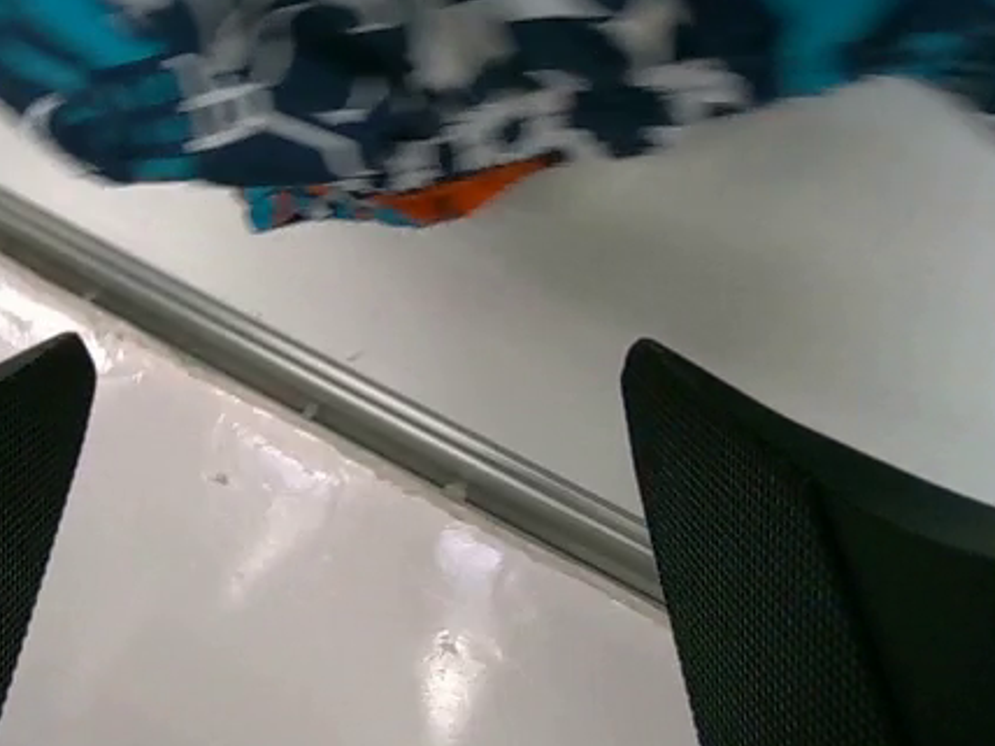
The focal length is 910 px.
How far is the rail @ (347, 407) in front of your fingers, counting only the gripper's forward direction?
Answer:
Roughly 7.3 centimeters.
